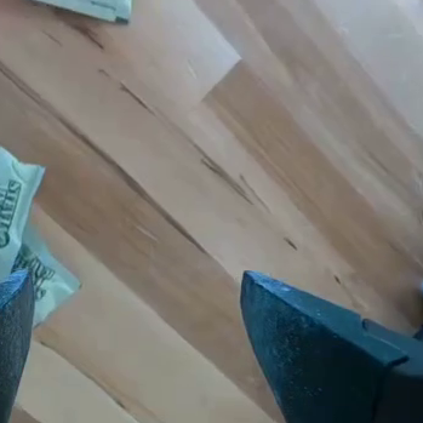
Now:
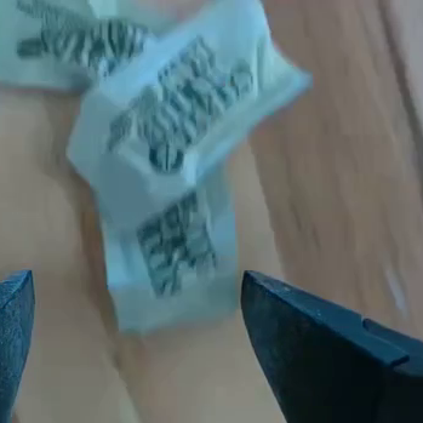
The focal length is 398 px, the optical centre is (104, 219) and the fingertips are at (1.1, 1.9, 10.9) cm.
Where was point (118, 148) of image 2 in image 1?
out of view
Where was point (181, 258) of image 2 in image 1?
[36, 278]
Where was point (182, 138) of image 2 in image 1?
[3, 227]
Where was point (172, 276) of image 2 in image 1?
[37, 287]
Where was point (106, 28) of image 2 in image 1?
out of view
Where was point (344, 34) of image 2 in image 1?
[50, 139]
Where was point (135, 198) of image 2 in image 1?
out of view
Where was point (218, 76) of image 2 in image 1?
[4, 191]
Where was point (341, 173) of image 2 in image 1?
[87, 196]
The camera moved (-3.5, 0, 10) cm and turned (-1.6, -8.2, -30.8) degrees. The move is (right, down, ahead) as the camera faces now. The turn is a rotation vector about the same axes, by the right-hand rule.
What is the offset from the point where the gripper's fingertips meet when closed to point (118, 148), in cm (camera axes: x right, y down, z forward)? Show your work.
In image 1: out of view, so can't triangulate
Estimated depth ≈ 9.8 cm
Right of the camera = (x - centre x) × depth / focal length = (118 - 104) × 9.8 / 398 = 0.3 cm
Down from the camera = (y - centre y) × depth / focal length = (148 - 219) × 9.8 / 398 = -1.7 cm
Offset = (right, down, depth) - fingertips = (0.3, -1.7, 9.8) - (1.1, 1.9, 10.9) = (-0.8, -3.6, -1.1) cm
Between the fingers? no
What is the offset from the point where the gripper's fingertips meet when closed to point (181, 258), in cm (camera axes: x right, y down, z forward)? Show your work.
In image 1: (36, 278)
Lens distortion: small
Without the rotation = (36, 278) rotated by (1.6, 8.2, 30.8) degrees = (74, 239)
Shift in x = 74 - 181 = -107 px
Pixels from centre = 74 - 104 = -30 px
Depth = (focal length × move right - pixels from centre × move ahead) / shift = (398 × (-3.5) - (-30) × 10) / (-107) = (-1393 - (-300)) / (-107) = -1093 / (-107) = 10.2 cm
Right of the camera = (x - centre x) × depth / focal length = (181 - 104) × 10.2 / 398 = 2.0 cm
Down from the camera = (y - centre y) × depth / focal length = (258 - 219) × 10.2 / 398 = 1.0 cm
Offset = (right, down, depth) - fingertips = (2.0, 1.0, 10.2) - (1.1, 1.9, 10.9) = (0.9, -0.9, -0.7) cm
Between the fingers? maybe
